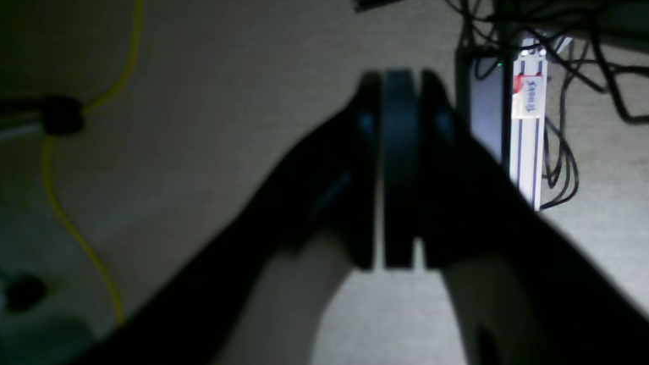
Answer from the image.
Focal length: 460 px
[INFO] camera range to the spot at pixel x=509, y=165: 81.1cm
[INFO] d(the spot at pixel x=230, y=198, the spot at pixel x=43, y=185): 40.8cm
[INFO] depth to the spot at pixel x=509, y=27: 71.5cm
